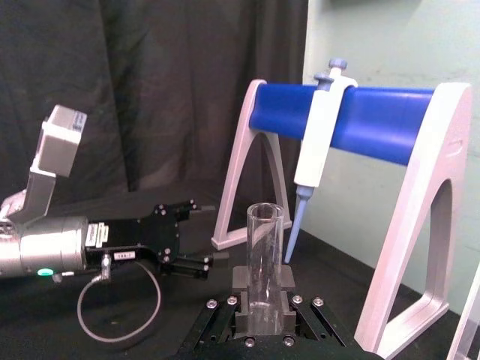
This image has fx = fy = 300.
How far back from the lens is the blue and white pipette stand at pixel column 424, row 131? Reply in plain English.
Its depth is about 9.6 inches.
